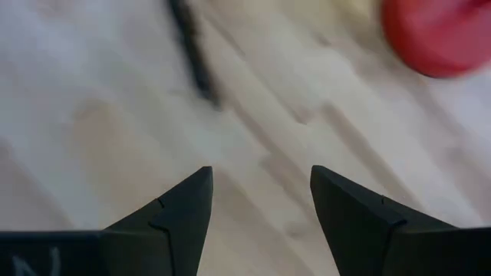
Where is the dark pen near <181, 11> relative to my fingertips, in my own frame?
A) right: 7.6cm; down: 8.8cm; forward: 18.9cm
B) left: 7.6cm; down: 8.8cm; forward: 18.9cm
C) left: 7.6cm; up: 8.8cm; forward: 18.9cm
D) right: 7.6cm; up: 8.8cm; forward: 18.9cm
Answer:
C) left: 7.6cm; up: 8.8cm; forward: 18.9cm
